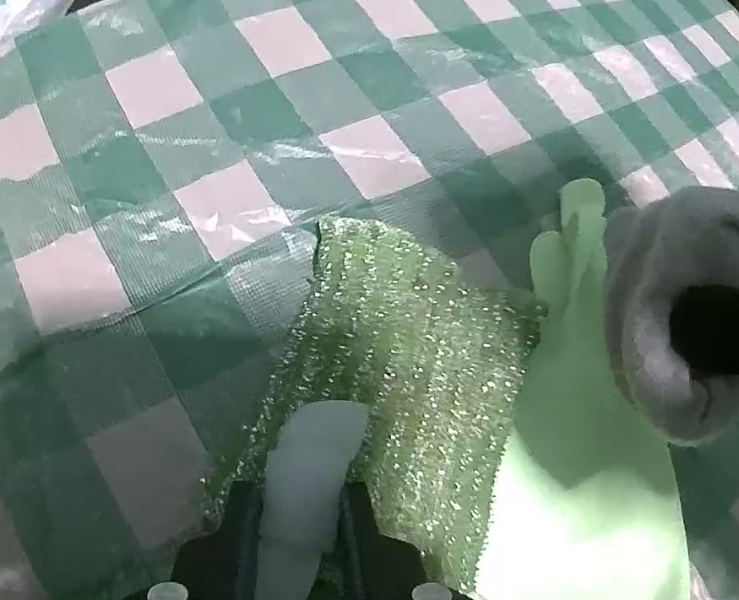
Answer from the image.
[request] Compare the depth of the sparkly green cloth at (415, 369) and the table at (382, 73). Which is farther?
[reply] the table
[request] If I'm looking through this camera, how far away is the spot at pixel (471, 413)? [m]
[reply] 0.144 m
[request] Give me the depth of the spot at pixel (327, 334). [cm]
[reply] 14.6 cm
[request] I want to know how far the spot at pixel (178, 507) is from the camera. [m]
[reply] 0.120 m
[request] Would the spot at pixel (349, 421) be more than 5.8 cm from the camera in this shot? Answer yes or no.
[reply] yes
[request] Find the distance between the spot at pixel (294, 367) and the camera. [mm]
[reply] 142 mm
